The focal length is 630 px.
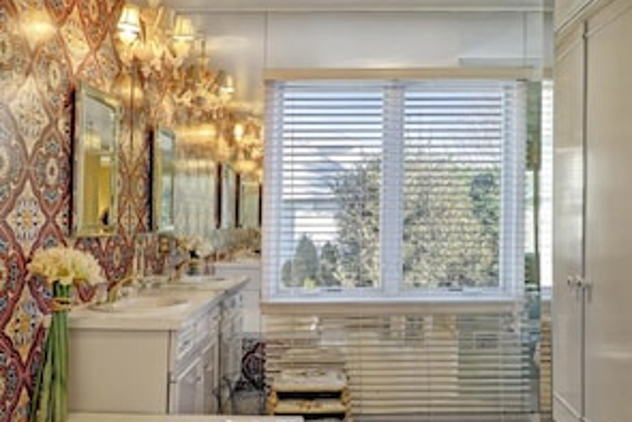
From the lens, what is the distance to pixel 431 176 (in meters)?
3.83

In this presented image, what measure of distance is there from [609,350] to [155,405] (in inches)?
79.2

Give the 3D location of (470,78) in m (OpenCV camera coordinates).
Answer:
(0.93, -0.79, 3.78)

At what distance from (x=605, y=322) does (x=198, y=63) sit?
103 inches

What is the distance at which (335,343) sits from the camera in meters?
3.71

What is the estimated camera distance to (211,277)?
419 centimetres

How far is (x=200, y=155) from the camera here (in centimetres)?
424

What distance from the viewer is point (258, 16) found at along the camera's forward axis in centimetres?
374

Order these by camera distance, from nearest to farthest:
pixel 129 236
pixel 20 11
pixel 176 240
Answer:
1. pixel 20 11
2. pixel 129 236
3. pixel 176 240

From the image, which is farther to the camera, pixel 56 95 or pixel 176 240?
pixel 176 240

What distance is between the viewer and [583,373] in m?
2.86

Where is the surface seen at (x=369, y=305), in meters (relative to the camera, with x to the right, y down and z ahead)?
(0.32, 0.57, 3.72)

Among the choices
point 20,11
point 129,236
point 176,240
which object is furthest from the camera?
point 176,240

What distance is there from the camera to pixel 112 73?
10.6ft

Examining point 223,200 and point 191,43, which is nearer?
point 191,43

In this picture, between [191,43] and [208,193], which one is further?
[208,193]

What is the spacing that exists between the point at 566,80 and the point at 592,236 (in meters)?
0.74

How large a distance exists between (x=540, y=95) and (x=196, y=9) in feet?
6.62

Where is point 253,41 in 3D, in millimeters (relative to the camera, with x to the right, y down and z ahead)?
(-363, -1001, 3828)

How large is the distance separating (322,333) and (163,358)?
4.34 ft

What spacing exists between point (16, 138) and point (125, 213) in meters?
1.03

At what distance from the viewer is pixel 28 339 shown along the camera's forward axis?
2.44 m

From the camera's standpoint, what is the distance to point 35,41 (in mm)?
2505
